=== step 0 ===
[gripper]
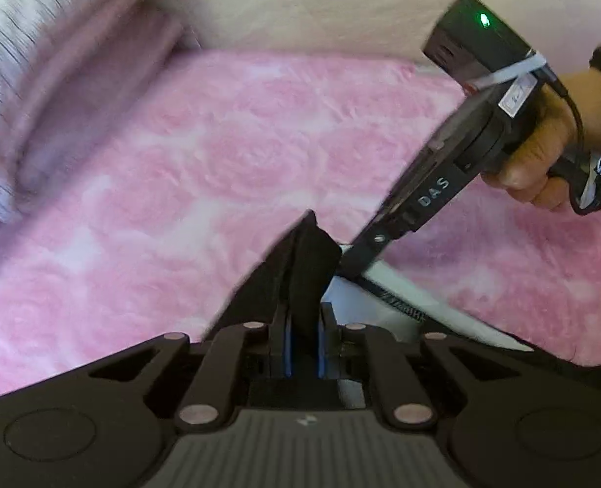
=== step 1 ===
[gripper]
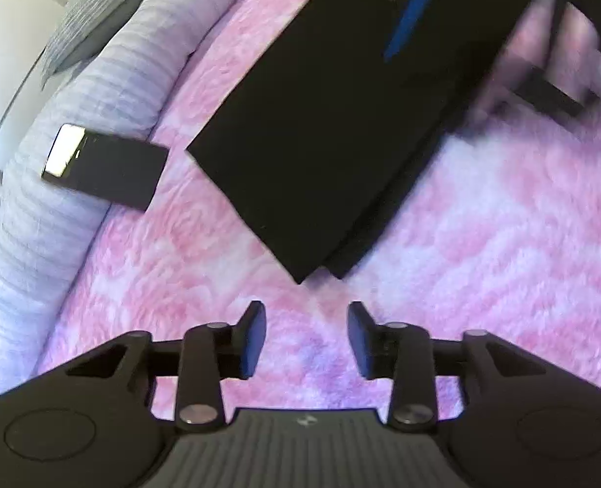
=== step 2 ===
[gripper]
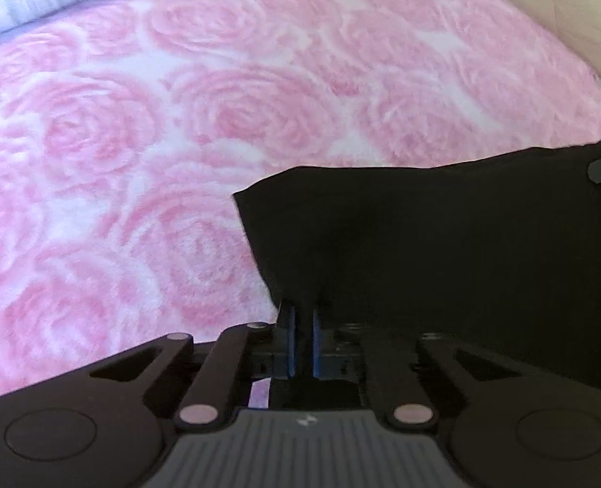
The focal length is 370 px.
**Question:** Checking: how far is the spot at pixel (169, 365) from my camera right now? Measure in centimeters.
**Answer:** Roughly 7.8 centimetres

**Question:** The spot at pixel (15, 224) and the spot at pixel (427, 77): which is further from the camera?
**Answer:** The spot at pixel (427, 77)

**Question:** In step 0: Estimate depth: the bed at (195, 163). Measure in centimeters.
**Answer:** Roughly 39.1 centimetres

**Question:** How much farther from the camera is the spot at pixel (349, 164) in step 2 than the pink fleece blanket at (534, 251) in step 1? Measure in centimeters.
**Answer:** 13.3 centimetres

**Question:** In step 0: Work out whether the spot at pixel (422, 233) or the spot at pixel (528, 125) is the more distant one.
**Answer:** The spot at pixel (422, 233)

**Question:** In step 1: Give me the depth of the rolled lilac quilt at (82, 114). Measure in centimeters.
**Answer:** Roughly 36.4 centimetres

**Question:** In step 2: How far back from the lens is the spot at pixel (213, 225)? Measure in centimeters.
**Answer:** Roughly 22.5 centimetres

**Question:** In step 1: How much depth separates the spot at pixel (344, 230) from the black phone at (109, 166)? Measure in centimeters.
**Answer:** Roughly 16.4 centimetres

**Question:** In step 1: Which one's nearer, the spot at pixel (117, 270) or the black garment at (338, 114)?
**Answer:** The black garment at (338, 114)

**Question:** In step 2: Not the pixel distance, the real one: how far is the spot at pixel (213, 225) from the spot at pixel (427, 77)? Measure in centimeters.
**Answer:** Roughly 26.6 centimetres

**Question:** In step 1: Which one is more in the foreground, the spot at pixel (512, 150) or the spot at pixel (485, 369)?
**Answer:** The spot at pixel (485, 369)

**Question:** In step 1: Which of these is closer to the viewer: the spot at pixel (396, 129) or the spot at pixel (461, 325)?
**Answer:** The spot at pixel (461, 325)

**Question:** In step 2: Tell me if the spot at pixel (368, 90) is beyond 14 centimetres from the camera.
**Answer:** Yes

